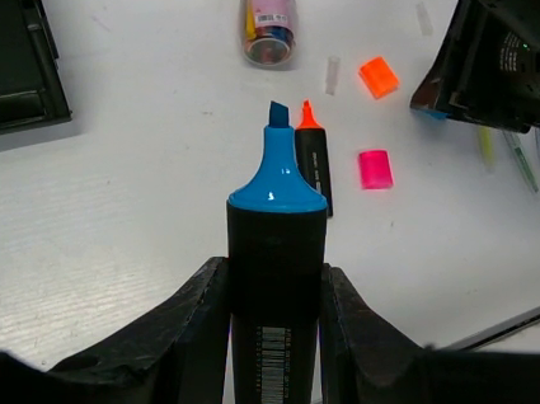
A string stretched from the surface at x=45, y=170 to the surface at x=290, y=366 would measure 29.2 cm.
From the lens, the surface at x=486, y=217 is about 43.8 cm away.
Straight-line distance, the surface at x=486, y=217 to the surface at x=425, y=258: 7.5 cm.
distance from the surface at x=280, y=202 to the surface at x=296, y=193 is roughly 0.5 cm
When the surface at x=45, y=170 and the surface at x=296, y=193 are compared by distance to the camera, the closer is the surface at x=296, y=193.
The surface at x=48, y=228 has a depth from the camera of 36.0 cm.
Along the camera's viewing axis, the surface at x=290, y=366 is 14.1 cm out.
